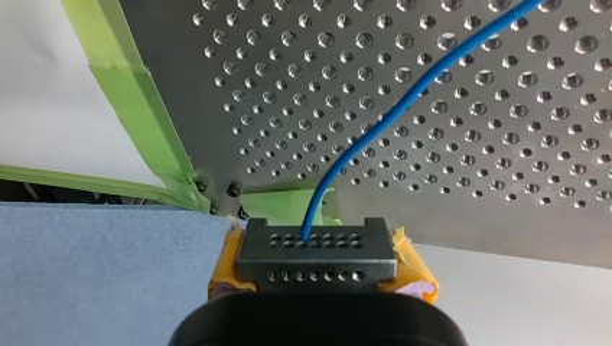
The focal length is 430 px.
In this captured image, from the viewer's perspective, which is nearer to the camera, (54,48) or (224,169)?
(54,48)

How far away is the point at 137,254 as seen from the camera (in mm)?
453

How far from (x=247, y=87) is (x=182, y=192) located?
0.499 ft

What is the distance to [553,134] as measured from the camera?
0.242 metres

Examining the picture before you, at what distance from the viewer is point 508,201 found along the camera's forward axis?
0.952ft

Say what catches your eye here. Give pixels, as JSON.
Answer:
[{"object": "thin blue cable", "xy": [404, 101]}]

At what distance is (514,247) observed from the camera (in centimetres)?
32.7

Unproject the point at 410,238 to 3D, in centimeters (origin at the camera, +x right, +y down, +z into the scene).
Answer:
(8.3, 4.3, 35.2)

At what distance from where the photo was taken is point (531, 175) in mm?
267

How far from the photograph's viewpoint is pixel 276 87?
264mm

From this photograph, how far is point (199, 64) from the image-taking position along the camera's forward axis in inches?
10.46

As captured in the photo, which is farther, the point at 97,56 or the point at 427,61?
the point at 97,56

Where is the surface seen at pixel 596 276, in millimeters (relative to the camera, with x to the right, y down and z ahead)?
(223, 70, 336)

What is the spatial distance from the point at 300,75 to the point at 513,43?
112 mm

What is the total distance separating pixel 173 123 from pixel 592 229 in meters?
0.297

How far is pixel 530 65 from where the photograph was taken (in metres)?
0.214

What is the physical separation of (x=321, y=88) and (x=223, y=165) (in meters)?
0.118

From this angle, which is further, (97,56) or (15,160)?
(15,160)
